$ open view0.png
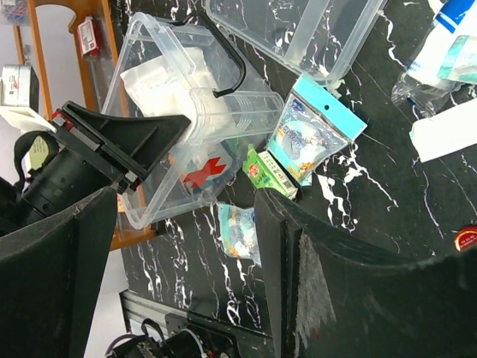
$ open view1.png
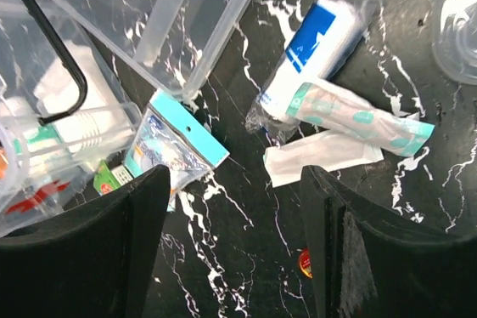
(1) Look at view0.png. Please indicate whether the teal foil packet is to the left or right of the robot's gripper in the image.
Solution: right
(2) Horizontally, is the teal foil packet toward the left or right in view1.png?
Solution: right
